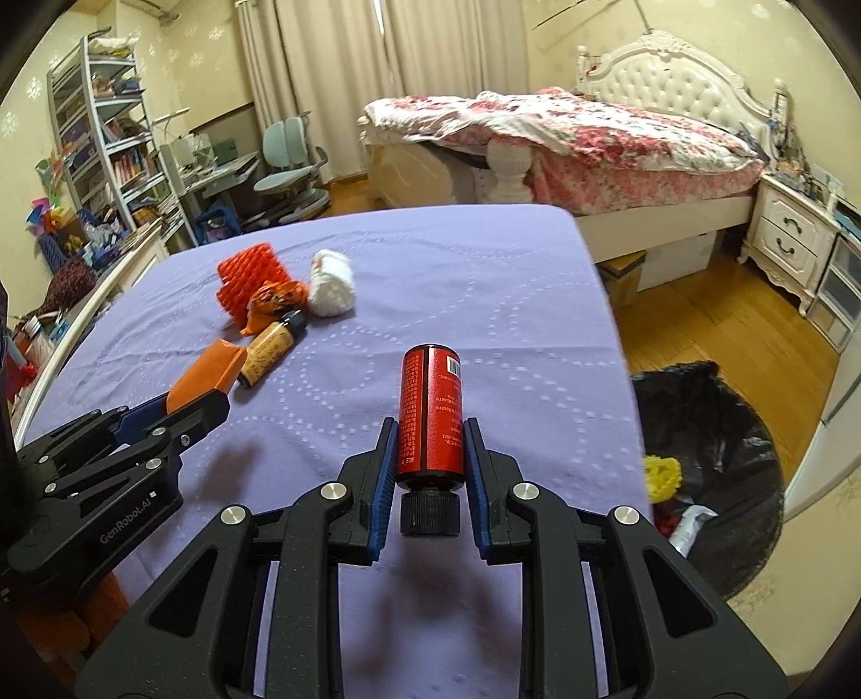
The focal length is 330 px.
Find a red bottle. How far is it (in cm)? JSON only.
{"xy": [431, 414], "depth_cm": 11.0}
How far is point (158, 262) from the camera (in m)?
0.972
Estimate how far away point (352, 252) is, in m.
0.340
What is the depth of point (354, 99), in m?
2.132
